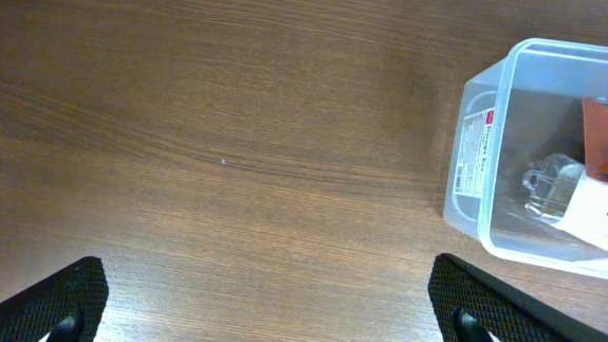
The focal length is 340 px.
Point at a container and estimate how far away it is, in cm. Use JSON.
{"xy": [519, 120], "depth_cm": 37.6}
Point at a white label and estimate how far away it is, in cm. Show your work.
Pixel: (477, 123)
Edge pixels: (467, 195), (479, 112)
Size in the image = √((479 - 467)² + (195 - 112)²) = 84 px
Physical size ≈ 7.9 cm
Depth = focal length × physical size / size in the image = 340 × 7.9 / 84 = 32.0 cm
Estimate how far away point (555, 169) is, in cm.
36.0
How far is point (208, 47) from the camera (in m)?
0.403
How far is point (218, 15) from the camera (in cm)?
40.4
